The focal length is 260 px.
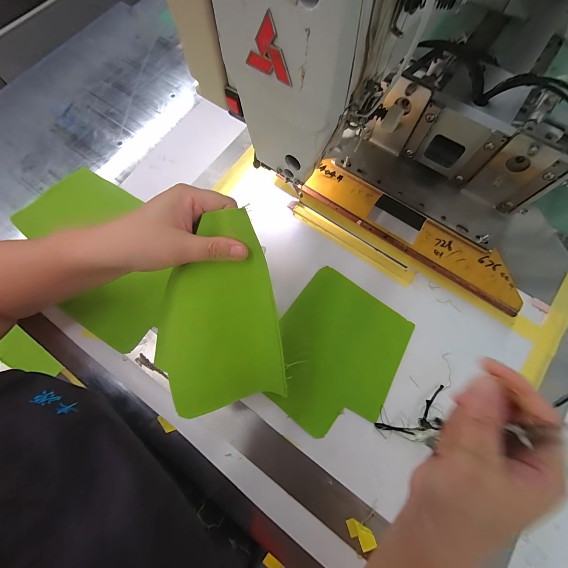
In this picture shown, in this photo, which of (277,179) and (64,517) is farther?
(277,179)

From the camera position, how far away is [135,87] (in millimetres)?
438

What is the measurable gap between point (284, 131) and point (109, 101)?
0.381 meters

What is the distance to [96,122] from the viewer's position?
420 mm

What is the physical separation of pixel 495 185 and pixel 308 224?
0.220 metres

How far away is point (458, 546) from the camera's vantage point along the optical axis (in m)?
0.155

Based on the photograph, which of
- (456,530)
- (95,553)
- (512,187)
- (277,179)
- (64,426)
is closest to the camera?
(456,530)

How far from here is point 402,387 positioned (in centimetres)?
30.9

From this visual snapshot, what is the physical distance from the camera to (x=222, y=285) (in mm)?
224

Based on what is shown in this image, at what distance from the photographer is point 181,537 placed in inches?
8.50

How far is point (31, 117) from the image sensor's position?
427 mm

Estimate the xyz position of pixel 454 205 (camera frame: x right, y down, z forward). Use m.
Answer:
(0.214, -0.098, 0.332)

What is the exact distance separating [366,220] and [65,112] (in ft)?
1.663

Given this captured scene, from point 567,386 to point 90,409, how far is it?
505 mm

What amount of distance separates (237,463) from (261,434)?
39 mm

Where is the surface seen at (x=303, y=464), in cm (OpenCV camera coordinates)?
(2.1, 19.3, 28.1)

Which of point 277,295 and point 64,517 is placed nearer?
point 64,517

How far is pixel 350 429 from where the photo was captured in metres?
0.294

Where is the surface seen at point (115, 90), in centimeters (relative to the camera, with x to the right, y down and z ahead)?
(-28.0, -32.1, 43.9)

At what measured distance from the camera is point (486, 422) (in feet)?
0.505

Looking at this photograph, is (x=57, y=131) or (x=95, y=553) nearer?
(x=95, y=553)

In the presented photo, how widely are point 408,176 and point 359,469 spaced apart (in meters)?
0.354

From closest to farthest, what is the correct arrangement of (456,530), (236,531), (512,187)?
1. (456,530)
2. (236,531)
3. (512,187)
